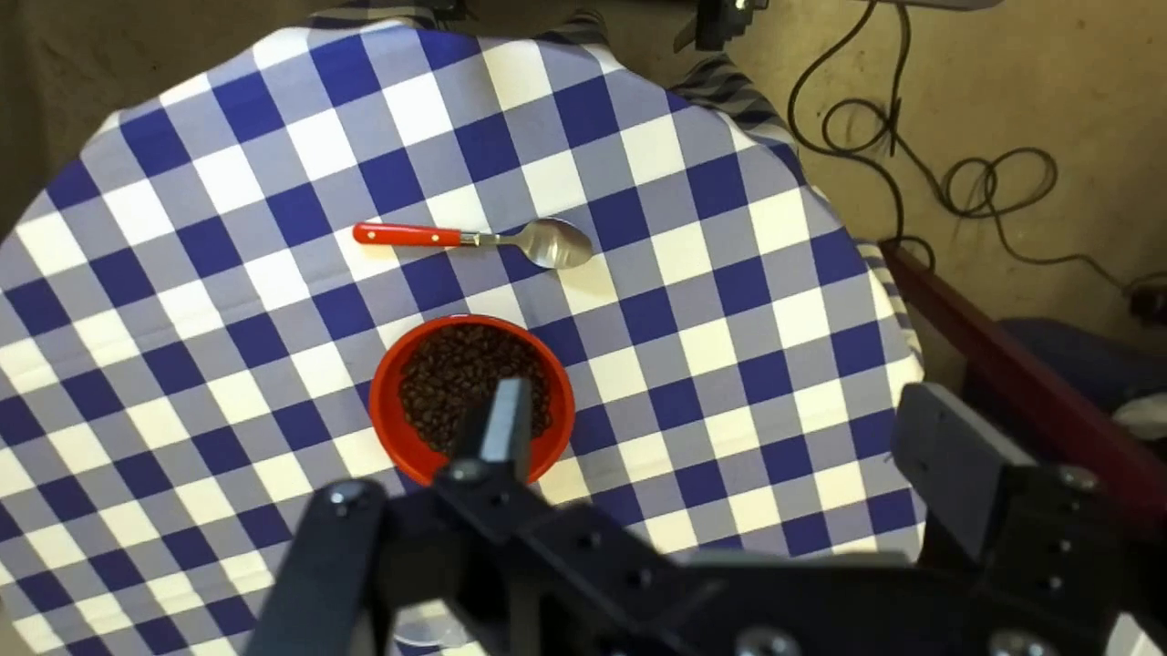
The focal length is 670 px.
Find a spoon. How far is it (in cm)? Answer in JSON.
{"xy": [552, 242], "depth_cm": 52.4}
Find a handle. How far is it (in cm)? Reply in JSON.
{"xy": [370, 233], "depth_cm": 53.1}
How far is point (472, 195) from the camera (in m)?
0.531
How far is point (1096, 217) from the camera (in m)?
1.349
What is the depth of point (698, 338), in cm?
57.5
